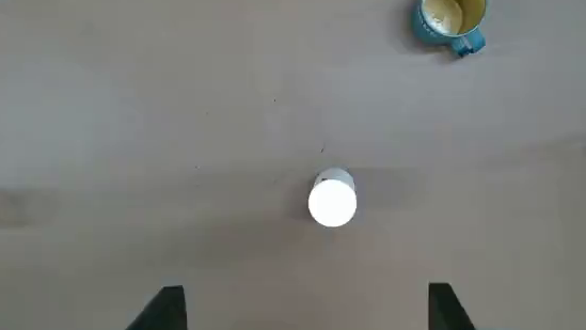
How far must you still advance to be level with the lid at (332, 200) in m?
0.333 m

How far is the lid at (332, 200) displaced sideways from the gripper fingers in m?
0.006 m to the right

